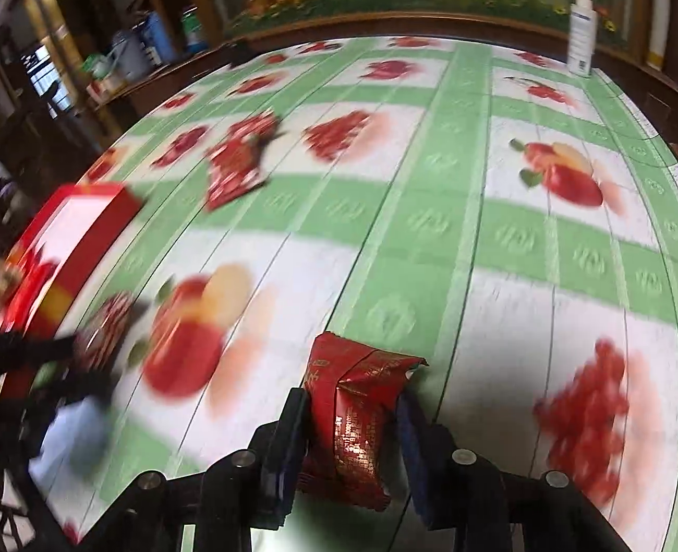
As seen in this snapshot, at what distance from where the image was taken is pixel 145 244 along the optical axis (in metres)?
0.229

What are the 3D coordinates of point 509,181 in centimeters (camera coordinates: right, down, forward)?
(11.5, -6.8, 19.2)

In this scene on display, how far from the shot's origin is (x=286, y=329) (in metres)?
0.155

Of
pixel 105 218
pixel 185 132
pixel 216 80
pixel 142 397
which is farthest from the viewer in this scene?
pixel 216 80

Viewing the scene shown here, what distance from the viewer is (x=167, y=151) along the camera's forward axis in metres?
0.342

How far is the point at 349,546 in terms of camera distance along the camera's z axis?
0.090 metres

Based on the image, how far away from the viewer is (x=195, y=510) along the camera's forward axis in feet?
0.182

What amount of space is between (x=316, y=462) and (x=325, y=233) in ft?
0.423

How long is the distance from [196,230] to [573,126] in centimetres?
36.0

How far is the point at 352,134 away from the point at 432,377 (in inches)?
8.32

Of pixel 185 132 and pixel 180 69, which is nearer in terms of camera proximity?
pixel 185 132

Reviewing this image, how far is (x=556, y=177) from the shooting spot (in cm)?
18.9

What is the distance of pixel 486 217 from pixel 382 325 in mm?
94

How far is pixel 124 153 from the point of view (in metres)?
0.410

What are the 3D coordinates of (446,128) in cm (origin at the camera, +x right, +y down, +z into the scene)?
(9.0, -12.9, 24.4)

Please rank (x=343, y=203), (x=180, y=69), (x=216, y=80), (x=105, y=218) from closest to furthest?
(x=343, y=203), (x=105, y=218), (x=216, y=80), (x=180, y=69)

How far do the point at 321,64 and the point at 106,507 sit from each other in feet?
1.871

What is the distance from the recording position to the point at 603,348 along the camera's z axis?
0.114 m

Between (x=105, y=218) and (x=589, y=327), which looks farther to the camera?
(x=105, y=218)

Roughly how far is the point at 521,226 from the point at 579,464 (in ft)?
0.435

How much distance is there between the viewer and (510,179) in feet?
0.632

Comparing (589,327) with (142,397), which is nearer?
(589,327)

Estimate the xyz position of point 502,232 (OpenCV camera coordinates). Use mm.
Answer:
(93, -27, 166)
